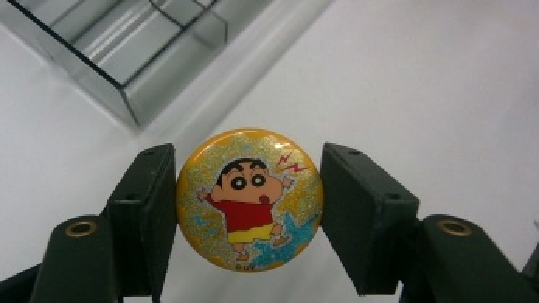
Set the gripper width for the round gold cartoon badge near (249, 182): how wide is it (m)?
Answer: Something like 0.039 m.
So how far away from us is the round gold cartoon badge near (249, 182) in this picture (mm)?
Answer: That's 88 mm.
